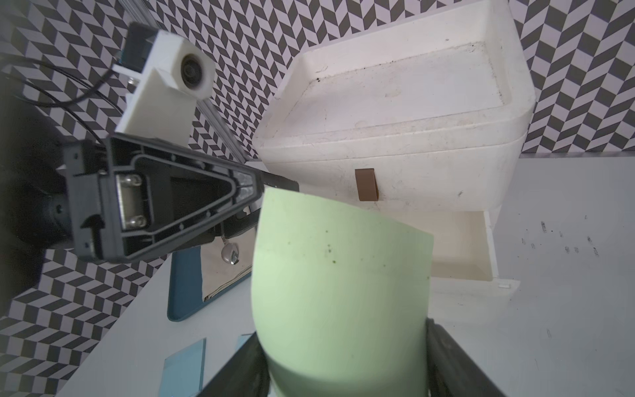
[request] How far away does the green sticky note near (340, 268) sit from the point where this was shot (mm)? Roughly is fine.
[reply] 62mm
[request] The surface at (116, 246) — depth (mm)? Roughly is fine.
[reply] 122mm
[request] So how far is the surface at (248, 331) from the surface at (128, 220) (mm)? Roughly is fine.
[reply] 328mm
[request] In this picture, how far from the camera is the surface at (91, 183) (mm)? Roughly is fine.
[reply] 124mm
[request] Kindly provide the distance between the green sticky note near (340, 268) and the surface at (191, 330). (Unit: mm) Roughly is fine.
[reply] 492mm
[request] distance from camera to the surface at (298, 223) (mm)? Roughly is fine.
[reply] 64mm
